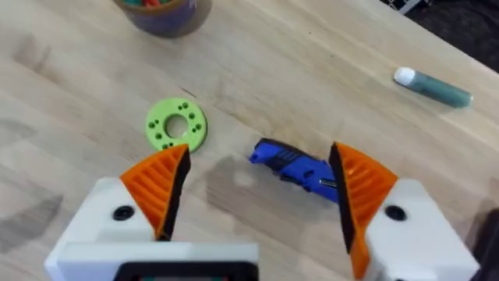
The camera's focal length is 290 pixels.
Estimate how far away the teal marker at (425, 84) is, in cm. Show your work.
Physical span ~ 13.7 cm
Endpoints: (395, 72), (470, 103)
Apparent span = sqrt((470 - 395)**2 + (103 - 72)**2) = 81 px
Depth = focal length * physical span / apparent span = 290 * 13.7 / 81 = 49.0 cm
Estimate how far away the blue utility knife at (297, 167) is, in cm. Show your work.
Physical span ~ 4.8 cm
Endpoints: (292, 182), (304, 153)
Apparent span = sqrt((304 - 292)**2 + (182 - 153)**2) = 31 px
Depth = focal length * physical span / apparent span = 290 * 4.8 / 31 = 44.9 cm
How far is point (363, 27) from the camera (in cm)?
50.1
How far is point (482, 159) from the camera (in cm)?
50.4
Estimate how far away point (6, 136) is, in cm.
42.1
